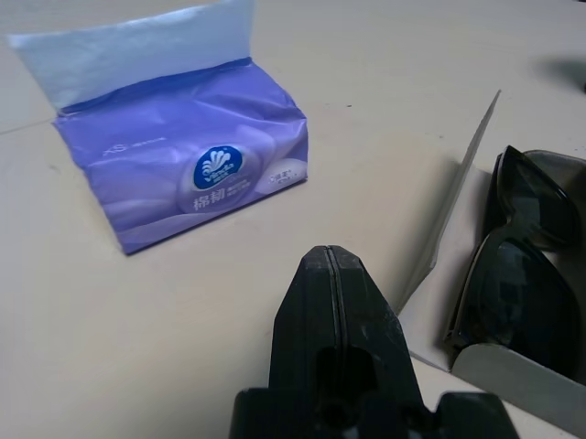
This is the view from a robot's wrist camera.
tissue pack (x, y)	(x=183, y=173)
